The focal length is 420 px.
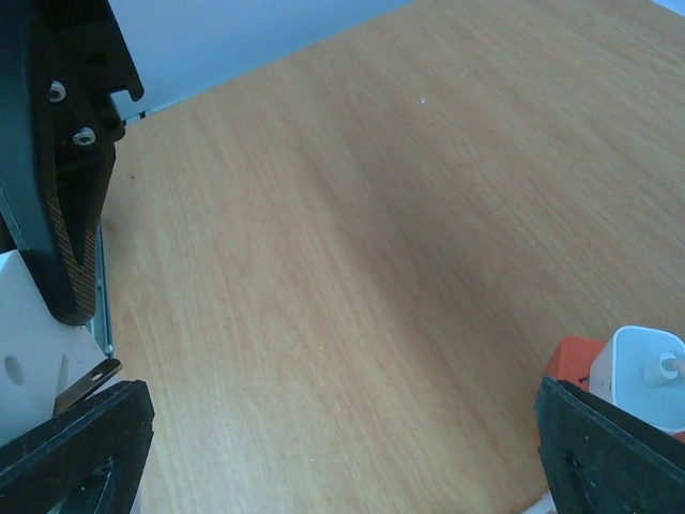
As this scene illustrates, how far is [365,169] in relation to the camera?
0.442 meters

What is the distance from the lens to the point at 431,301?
0.348m

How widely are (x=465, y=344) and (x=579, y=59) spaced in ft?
1.202

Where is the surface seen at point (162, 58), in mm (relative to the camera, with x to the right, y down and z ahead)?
(-257, -284, 606)

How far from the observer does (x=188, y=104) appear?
0.571 metres

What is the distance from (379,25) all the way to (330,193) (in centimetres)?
30.4

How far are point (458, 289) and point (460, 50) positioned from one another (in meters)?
0.332

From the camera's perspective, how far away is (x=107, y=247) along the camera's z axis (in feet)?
1.492

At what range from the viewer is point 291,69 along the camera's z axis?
0.567 meters

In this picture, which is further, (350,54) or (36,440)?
(350,54)

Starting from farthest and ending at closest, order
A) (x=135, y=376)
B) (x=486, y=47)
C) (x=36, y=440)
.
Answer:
(x=486, y=47), (x=135, y=376), (x=36, y=440)

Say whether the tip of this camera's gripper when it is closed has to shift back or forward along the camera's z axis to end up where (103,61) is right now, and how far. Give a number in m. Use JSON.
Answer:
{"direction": "forward", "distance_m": 0.053}

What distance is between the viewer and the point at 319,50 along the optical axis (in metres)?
0.578

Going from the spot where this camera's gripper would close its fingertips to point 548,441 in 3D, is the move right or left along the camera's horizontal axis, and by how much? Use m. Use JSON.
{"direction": "right", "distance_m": 0.044}

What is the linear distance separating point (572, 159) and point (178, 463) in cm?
43.2

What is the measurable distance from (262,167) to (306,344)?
22.1cm

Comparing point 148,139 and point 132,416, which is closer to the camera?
point 132,416

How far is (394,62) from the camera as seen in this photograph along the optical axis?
53.2 cm

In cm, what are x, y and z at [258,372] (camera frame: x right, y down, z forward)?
(-6.6, 9.7, 34.5)

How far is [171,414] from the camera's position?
34.0 centimetres

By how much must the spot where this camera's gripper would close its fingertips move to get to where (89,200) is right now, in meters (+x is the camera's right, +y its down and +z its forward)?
(-0.082, -0.051, 0.041)

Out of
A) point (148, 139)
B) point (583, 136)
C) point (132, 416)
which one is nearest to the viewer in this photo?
point (132, 416)

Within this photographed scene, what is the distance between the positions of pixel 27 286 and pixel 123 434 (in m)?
0.043

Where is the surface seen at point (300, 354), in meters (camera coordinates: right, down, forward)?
(-0.032, 0.083, 0.346)

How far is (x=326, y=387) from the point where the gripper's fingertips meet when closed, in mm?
242

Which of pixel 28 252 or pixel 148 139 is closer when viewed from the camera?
pixel 28 252

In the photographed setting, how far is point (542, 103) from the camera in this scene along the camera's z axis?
1.455 ft
